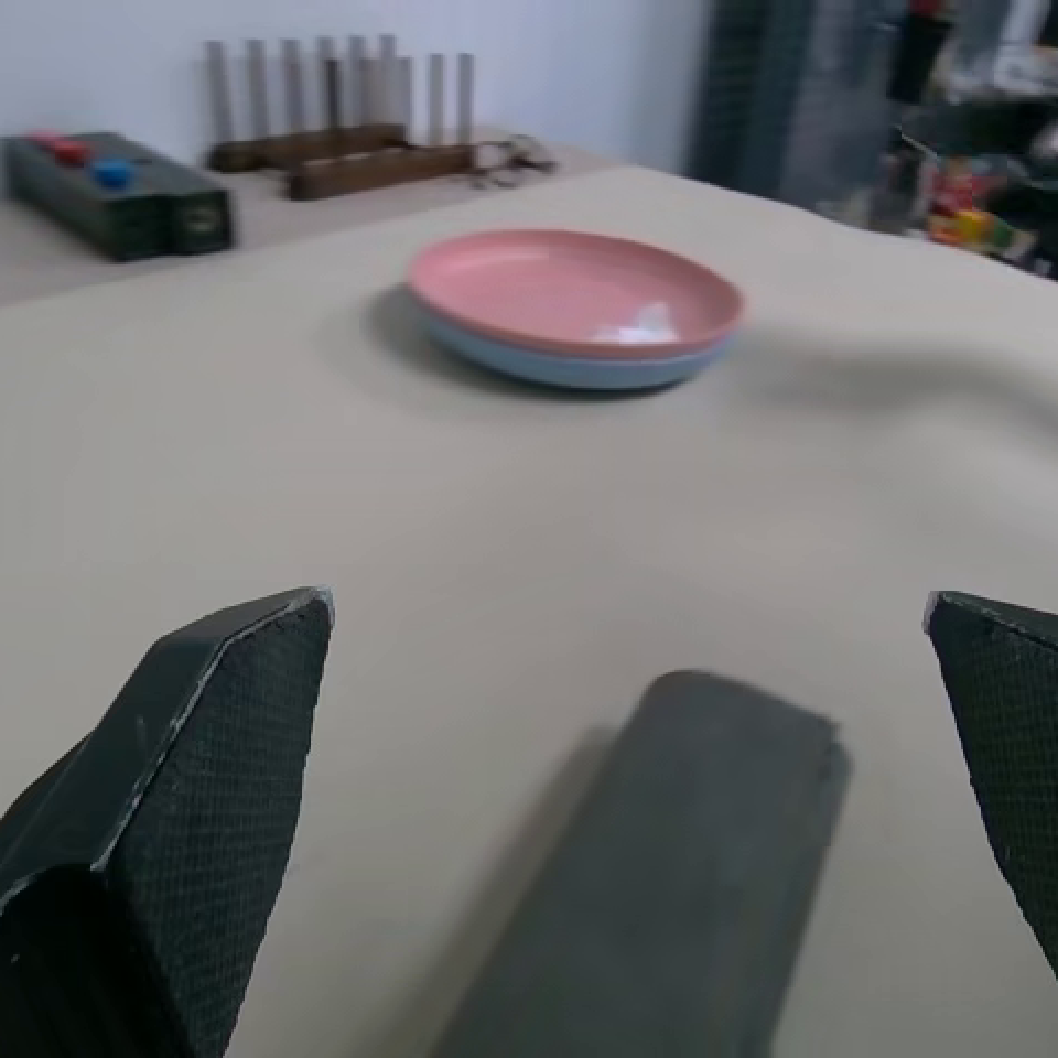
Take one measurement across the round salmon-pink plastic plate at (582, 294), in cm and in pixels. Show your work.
Real span: about 19.2 cm
Edge pixels: (410, 270), (740, 317)
Span in the image = sqrt((740 - 410)^2 + (317 - 270)^2) = 333 px
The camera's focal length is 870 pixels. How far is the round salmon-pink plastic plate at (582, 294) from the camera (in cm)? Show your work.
Distance = focal length * real span / span in the image = 870 * 19.2 / 333 = 50.2 cm
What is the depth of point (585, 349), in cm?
41.2
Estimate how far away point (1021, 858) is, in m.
0.083
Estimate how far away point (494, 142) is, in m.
0.895
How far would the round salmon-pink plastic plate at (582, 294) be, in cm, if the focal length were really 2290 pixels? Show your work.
Distance = focal length * real span / span in the image = 2290 * 19.2 / 333 = 132.0 cm
